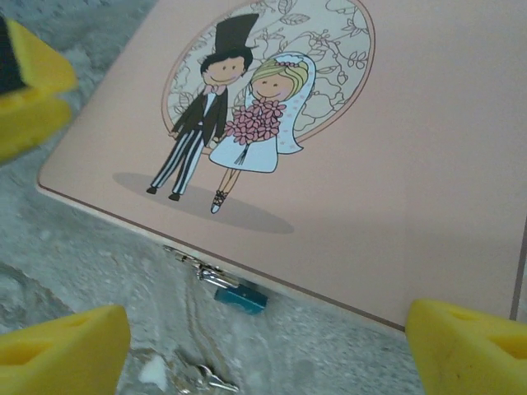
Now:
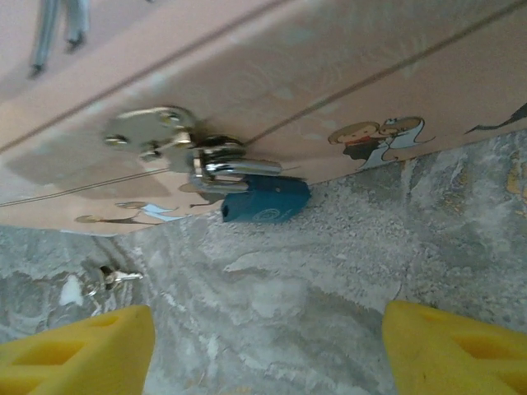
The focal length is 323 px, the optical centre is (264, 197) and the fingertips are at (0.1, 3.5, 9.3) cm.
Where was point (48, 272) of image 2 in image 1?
[132, 342]
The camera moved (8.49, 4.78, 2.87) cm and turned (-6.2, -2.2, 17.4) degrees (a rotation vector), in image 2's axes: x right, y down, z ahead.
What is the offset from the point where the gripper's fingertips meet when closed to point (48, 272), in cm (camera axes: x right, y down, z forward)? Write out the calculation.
Same point in image 1: (132, 342)
Lens distortion: small
Without the rotation = (132, 342) rotated by (6.2, 2.2, -17.4) degrees = (193, 329)
Parallax in x = 193 - 48 = 145 px
Pixels from centre = 193 - 264 = -71 px
Depth = (focal length * move right - pixels from centre * move ahead) / parallax = (323 * 8.49 - (-71) * 2.87) / 145 = (2742.27 - (-203.77)) / 145 = 2946.04 / 145 = 20.3 cm
Right of the camera ~ -13.8 cm
Down from the camera ~ 4.8 cm
From the fingertips = (right, down, depth) - fingertips = (-13.8, 4.8, 20.3) - (0.1, 3.5, 9.3) = (-13.9, 1.3, 11.0) cm
Between the fingers? no
